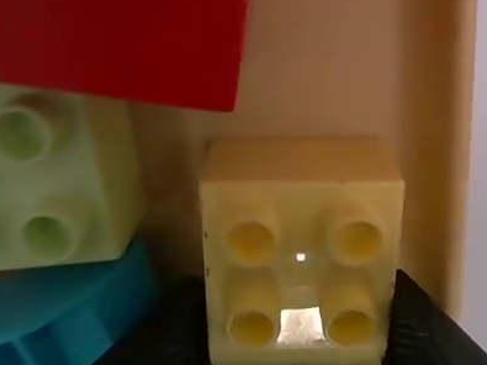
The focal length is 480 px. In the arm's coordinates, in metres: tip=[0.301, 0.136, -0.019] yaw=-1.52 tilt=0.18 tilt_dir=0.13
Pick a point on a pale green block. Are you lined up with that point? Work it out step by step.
Pale green block: at (10, 173)
Going straight down, the gripper lands at: (294, 300)
Gap right in the image ≈ -0.042 m
Gap up in the image ≈ 0.033 m
Image right, in the arm's axes = (cos(yaw), sin(yaw)) = (cos(-1.52), sin(-1.52)) = (0.051, -0.999)
Image up, in the arm's axes = (-sin(yaw), cos(yaw)) = (0.999, 0.051)
Move = gap right * image right + gap up * image up = -0.042 * (0.051, -0.999) + 0.033 * (0.999, 0.051) = (0.031, 0.044) m
Goal = tip + move = (0.301, 0.136) + (0.031, 0.044) = (0.332, 0.180) m
Length of the move = sqrt(0.031^2 + 0.044^2) = 0.054 m
Lined up (within 0.02 m)? 0.054 >= 0.02, so no
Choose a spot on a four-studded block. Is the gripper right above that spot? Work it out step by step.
Four-studded block: at (303, 274)
Going straight down, the gripper lands at: (294, 300)
Gap right in the image ≈ 0.003 m
Gap up in the image ≈ 0.015 m
Image right, in the arm's axes = (cos(yaw), sin(yaw)) = (cos(-1.52), sin(-1.52)) = (0.051, -0.999)
Image up, in the arm's axes = (-sin(yaw), cos(yaw)) = (0.999, 0.051)
Move = gap right * image right + gap up * image up = 0.003 * (0.051, -0.999) + 0.015 * (0.999, 0.051) = (0.015, -0.002) m
Goal = tip + move = (0.301, 0.136) + (0.015, -0.002) = (0.316, 0.134) m
Length of the move = sqrt(0.015^2 + (-0.002)^2) = 0.015 m
Lined up (within 0.02 m)? 0.015 < 0.02, so yes
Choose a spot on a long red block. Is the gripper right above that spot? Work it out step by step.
Long red block: at (73, 4)
Going straight down, the gripper lands at: (294, 300)
Gap right in the image ≈ -0.023 m
Gap up in the image ≈ 0.058 m
Image right, in the arm's axes = (cos(yaw), sin(yaw)) = (cos(-1.52), sin(-1.52)) = (0.051, -0.999)
Image up, in the arm's axes = (-sin(yaw), cos(yaw)) = (0.999, 0.051)
Move = gap right * image right + gap up * image up = -0.023 * (0.051, -0.999) + 0.058 * (0.999, 0.051) = (0.057, 0.026) m
Goal = tip + move = (0.301, 0.136) + (0.057, 0.026) = (0.358, 0.162) m
Length of the move = sqrt(0.057^2 + 0.026^2) = 0.063 m
Lined up (within 0.02 m)? 0.063 >= 0.02, so no
